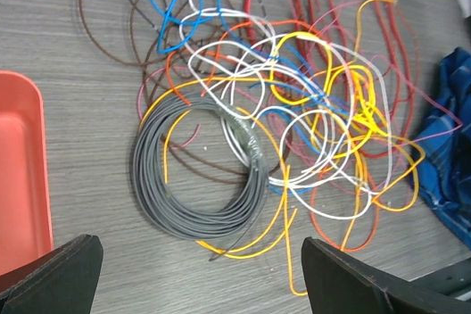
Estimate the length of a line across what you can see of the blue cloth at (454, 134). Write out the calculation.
Physical span ≈ 25.6 cm
Edges: (454, 51), (454, 234)
Span in pixels = 234 - 51 = 183 px
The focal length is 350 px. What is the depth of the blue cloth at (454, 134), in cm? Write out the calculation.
Distance = focal length · physical span / span in pixels = 350 · 25.6 / 183 = 49.0 cm
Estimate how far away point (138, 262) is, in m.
0.26
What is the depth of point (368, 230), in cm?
39.0
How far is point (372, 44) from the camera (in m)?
0.43
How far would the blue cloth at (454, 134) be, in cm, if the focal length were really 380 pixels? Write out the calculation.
Distance = focal length · physical span / span in pixels = 380 · 25.6 / 183 = 53.2 cm
